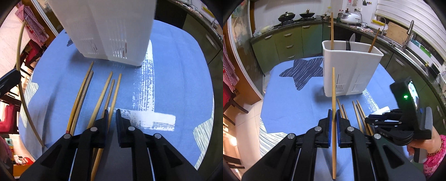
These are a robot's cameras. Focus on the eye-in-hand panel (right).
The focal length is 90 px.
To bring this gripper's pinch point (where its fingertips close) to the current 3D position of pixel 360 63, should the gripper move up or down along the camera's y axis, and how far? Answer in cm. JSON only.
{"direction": "up", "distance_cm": 9.8}

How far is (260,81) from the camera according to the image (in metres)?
1.014

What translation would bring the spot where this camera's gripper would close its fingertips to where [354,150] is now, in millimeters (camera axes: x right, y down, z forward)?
(17, 13, -74)

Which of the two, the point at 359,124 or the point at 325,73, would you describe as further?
the point at 359,124

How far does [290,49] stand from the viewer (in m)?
1.254

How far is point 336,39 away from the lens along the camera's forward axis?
114.3 centimetres

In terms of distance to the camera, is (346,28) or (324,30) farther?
(324,30)

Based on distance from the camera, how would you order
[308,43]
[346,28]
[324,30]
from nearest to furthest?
[346,28]
[324,30]
[308,43]

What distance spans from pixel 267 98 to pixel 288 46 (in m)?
1.358

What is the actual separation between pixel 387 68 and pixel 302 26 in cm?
140.2

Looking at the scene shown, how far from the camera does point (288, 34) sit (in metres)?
1.023

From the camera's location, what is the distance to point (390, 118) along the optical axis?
0.584ft

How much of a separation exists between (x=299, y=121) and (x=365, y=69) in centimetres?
22.4

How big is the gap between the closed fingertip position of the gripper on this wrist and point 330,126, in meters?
0.042

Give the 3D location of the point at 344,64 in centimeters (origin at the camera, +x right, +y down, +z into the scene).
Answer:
(2.2, -5.8, 17.7)

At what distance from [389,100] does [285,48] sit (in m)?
1.591

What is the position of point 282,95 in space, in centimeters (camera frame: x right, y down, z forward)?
(-17.9, 1.6, 26.1)

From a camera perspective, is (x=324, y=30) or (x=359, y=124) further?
(x=324, y=30)

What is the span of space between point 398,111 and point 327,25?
1538 mm

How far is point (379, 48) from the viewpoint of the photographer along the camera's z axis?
2.164 ft

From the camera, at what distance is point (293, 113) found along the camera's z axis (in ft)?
0.751

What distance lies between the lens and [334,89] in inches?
5.51

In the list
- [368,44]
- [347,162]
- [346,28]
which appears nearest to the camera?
[347,162]

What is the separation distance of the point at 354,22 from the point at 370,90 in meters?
1.364

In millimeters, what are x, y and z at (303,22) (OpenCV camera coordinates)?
(-497, -1135, 1014)

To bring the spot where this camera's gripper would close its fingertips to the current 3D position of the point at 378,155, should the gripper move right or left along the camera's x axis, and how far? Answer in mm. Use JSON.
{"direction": "right", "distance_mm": 36}

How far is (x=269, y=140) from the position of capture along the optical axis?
0.162 meters
